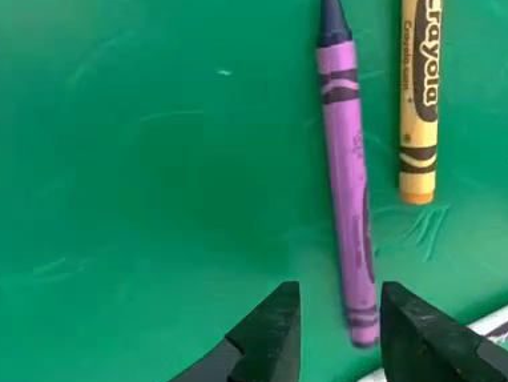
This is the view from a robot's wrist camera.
**Question:** Panning a tight window horizontally from the purple crayon seen at (334, 49) toward the gold crayon seen at (423, 29): is that a pan to the right or left?
**Answer:** right

**Question:** Asked to hand over the left-hand one of the two as seen in the picture, which would you give, the purple crayon seen at (334, 49) or the gold crayon seen at (423, 29)?
**Answer:** the purple crayon

